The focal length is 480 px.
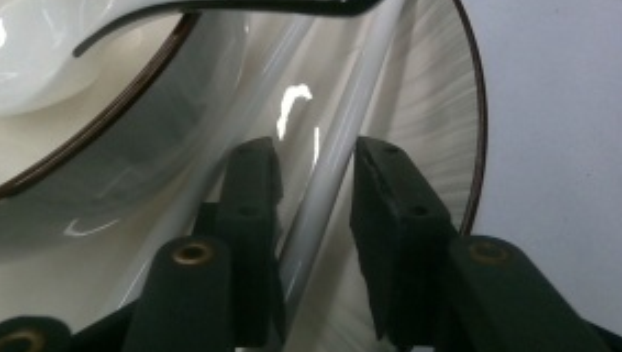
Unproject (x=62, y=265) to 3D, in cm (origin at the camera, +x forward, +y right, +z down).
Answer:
(12.6, -6.8, 2.4)

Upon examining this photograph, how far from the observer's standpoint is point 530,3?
15.3cm

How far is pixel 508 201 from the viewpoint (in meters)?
0.131

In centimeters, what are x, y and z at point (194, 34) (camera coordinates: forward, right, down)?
(6.9, -1.7, -2.1)

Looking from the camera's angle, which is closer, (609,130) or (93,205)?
(93,205)

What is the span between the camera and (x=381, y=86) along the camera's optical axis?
135 mm

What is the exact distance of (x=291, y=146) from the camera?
13.1 cm

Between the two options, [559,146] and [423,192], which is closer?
[423,192]

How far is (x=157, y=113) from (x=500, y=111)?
0.104 meters

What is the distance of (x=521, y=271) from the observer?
0.220 ft

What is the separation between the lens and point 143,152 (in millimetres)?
75

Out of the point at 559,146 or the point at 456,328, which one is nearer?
the point at 456,328

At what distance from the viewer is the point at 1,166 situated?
120 mm

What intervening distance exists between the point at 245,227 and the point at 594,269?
0.095 m

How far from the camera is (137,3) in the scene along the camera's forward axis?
0.069m

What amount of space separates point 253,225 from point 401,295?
0.084 feet

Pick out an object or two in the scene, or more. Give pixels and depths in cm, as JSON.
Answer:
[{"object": "white chopsticks", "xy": [341, 157], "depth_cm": 11.2}, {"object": "plate", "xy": [445, 104], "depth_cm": 12.4}]

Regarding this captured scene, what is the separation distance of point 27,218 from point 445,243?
63 millimetres
